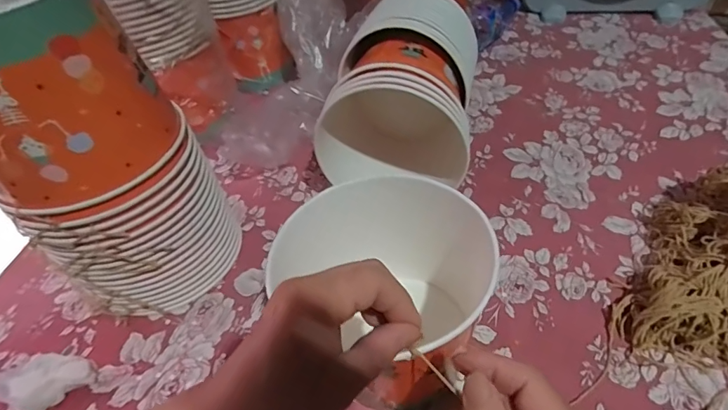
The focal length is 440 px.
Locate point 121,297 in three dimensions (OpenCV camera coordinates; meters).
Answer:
(-0.230, 0.089, 0.443)

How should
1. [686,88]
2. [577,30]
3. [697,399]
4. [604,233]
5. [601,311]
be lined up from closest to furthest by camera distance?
[697,399] → [601,311] → [604,233] → [686,88] → [577,30]

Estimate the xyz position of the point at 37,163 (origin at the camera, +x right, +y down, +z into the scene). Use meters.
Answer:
(-0.231, -0.029, 0.339)

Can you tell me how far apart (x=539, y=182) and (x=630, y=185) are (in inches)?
4.23

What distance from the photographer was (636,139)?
55.9cm

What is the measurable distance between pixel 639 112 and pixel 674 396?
0.42 metres

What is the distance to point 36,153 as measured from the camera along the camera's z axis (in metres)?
0.34

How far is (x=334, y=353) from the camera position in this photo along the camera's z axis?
0.21 meters

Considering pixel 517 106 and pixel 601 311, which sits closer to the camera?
pixel 601 311

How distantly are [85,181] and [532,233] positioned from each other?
0.42 m

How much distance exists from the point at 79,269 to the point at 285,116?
311 millimetres

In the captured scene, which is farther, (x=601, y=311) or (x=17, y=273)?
(x=17, y=273)

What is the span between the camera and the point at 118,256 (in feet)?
1.33

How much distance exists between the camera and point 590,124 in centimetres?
59.1

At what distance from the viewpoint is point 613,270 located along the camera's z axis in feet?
1.39

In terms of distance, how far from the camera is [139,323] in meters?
0.47

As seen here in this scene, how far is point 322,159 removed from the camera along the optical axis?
49.2cm

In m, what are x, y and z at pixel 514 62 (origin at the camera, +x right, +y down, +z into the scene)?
(0.262, -0.243, 0.736)

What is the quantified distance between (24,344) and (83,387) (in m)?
0.10

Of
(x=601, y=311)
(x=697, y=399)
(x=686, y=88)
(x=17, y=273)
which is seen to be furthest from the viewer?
(x=686, y=88)

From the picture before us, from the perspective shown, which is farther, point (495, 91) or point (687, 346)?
point (495, 91)

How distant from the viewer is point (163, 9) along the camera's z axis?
552 mm

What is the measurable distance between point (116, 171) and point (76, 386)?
0.21m
